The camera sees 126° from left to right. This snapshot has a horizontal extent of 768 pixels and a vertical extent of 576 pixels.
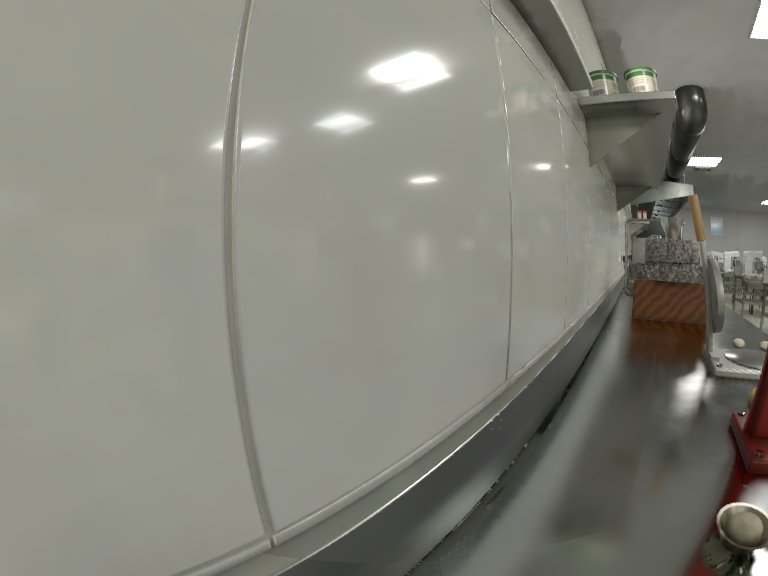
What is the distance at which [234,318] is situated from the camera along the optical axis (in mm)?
139

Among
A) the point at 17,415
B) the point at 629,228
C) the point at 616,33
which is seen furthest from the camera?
the point at 629,228

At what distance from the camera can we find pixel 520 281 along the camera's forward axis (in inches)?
15.14

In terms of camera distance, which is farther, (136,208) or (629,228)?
(629,228)

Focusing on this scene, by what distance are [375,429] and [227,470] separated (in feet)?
0.33

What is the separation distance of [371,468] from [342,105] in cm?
22.1

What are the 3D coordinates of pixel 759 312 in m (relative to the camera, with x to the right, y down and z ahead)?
(7.766, 0.507, 4.222)

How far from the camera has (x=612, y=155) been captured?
113.8cm

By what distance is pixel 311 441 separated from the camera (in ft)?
0.56

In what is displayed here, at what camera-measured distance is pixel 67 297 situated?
0.280 ft

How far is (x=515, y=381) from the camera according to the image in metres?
0.39

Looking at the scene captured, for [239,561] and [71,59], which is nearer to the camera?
[71,59]

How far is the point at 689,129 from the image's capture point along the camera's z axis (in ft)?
8.17

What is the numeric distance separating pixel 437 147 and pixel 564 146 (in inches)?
19.02

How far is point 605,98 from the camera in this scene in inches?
27.38

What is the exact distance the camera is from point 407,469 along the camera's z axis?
231 millimetres

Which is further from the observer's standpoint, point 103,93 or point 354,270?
point 354,270

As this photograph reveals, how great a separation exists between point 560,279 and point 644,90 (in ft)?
2.17

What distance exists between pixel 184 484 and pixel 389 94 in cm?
24.1

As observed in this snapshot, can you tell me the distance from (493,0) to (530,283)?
0.38 metres

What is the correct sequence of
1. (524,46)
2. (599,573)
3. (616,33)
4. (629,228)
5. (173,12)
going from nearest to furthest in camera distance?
(173,12), (599,573), (524,46), (616,33), (629,228)

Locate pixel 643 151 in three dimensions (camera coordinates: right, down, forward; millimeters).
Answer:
(995, -523, 1015)

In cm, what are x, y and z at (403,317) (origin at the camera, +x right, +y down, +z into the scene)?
(1.2, 1.9, 22.3)
